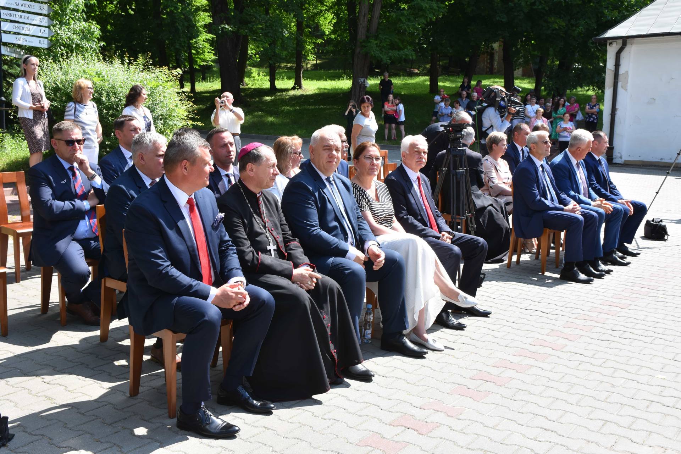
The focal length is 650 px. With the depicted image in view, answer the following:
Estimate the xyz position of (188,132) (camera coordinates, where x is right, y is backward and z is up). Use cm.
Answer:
(-108, -460, 67)

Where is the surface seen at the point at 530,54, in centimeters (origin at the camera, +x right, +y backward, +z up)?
(847, -2884, 768)

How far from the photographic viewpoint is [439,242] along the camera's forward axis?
19.0 feet

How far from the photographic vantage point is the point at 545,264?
746 cm

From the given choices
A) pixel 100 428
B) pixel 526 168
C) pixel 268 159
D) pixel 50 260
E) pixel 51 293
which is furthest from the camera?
pixel 526 168

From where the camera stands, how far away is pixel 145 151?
4.82 m

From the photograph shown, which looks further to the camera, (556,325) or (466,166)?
(466,166)

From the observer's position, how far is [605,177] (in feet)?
27.7

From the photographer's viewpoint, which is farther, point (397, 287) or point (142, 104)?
point (142, 104)

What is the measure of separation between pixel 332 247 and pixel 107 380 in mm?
1795

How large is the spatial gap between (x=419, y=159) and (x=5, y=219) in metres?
3.85

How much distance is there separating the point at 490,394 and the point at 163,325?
2.13m

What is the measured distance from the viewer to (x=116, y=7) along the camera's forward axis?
2630 cm

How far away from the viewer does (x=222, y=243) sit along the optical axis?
4.10 metres

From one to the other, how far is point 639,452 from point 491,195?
521 centimetres

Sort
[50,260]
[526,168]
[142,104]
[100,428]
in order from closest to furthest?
[100,428]
[50,260]
[526,168]
[142,104]

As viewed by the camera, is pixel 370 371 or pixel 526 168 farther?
pixel 526 168

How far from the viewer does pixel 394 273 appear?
502 cm

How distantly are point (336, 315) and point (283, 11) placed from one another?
2235 centimetres

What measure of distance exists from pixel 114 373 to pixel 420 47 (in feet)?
84.3

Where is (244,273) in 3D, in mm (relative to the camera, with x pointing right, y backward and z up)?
(-639, -4297, -307)

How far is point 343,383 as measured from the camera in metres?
4.38

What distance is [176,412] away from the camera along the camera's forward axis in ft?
12.5
